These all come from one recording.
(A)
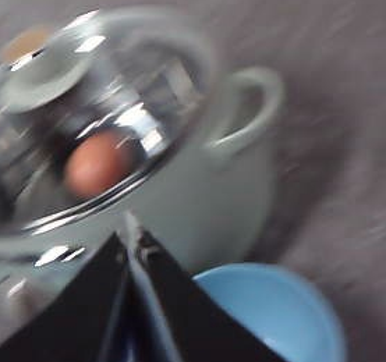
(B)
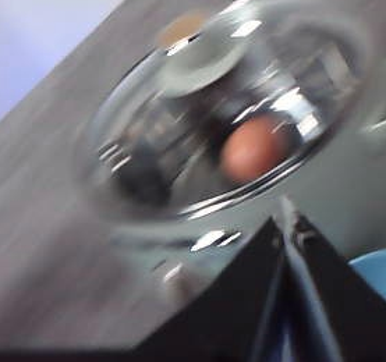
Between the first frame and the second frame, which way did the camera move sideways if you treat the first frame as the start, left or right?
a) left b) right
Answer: a
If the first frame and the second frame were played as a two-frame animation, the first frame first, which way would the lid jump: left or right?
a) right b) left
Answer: a
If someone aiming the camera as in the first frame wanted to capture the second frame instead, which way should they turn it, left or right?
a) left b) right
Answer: a
